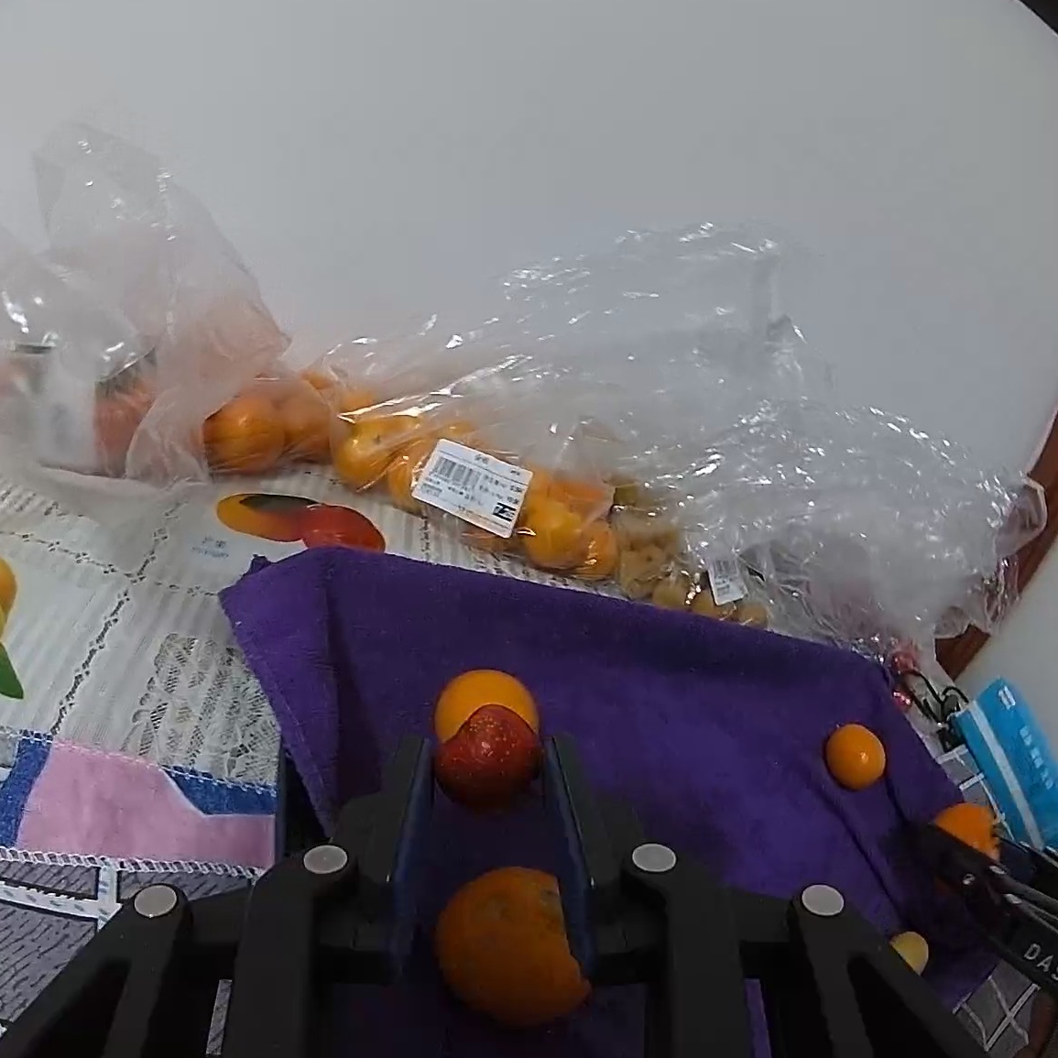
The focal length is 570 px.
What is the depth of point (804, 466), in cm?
30.0
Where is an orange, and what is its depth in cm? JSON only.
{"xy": [503, 954], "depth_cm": 10.9}
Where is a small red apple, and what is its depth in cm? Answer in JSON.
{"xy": [483, 768], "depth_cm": 11.5}
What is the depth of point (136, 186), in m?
0.117
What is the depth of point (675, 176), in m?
0.273
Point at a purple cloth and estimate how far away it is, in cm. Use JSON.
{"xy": [706, 723], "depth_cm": 24.7}
